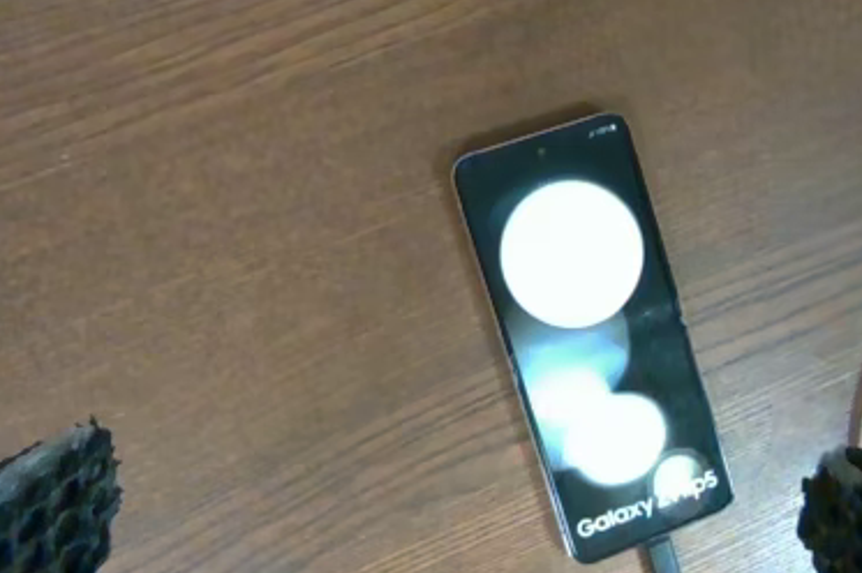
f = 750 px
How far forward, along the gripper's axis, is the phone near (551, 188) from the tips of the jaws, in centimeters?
19.0 centimeters.
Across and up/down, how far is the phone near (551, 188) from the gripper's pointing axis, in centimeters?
Right: 2.8 centimeters, then down: 4.4 centimeters.
